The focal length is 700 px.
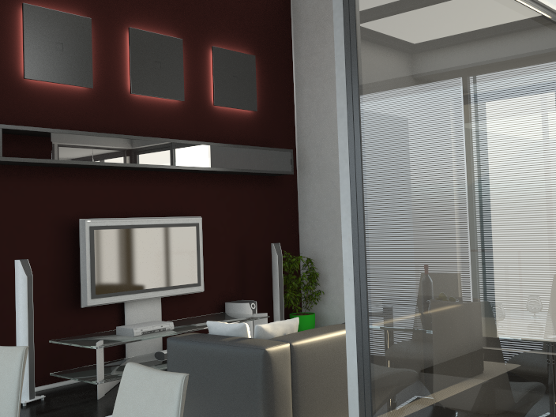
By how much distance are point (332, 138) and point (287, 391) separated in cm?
484

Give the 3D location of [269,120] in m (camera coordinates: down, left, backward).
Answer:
(-1.09, 0.10, -8.67)

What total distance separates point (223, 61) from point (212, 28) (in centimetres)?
40

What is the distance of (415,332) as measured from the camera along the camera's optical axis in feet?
8.31

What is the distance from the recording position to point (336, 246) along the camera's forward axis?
857 cm

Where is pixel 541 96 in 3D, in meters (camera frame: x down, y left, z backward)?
(-0.36, -0.85, -2.20)

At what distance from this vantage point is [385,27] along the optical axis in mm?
2610

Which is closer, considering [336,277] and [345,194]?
[345,194]

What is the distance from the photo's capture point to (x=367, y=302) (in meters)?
2.68

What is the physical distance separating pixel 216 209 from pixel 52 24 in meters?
2.62

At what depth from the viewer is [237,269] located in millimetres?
8167

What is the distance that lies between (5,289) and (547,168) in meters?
5.18

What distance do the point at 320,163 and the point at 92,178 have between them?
118 inches

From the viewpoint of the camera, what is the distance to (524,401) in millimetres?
2249

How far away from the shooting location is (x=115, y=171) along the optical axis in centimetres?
703

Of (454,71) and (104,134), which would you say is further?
(104,134)

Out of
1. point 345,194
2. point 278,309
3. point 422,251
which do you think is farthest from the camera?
point 278,309

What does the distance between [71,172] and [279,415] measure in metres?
3.55

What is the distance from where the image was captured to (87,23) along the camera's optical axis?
6.80m

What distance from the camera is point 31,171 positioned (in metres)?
6.40

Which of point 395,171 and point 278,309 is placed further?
point 278,309

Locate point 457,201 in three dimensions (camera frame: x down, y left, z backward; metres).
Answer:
(-0.02, -0.63, -2.41)

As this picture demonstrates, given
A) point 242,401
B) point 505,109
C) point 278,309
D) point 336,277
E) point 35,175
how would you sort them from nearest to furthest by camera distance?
point 505,109 < point 242,401 < point 35,175 < point 278,309 < point 336,277
